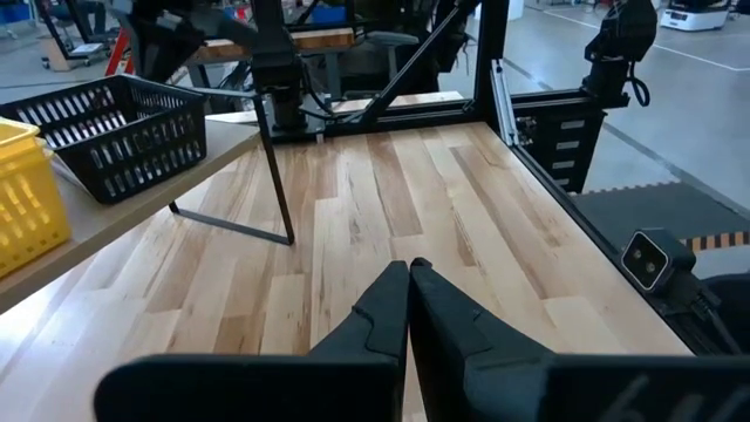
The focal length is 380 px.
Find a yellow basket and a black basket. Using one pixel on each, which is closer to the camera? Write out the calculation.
Yellow basket: pixel (35, 230), depth ≈ 21.8 cm
Black basket: pixel (118, 133), depth ≈ 26.2 cm
Compare the depths: 21.8 < 26.2
Answer: yellow basket
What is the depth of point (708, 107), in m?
2.730
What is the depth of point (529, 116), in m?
0.718
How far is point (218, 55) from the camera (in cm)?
143.4
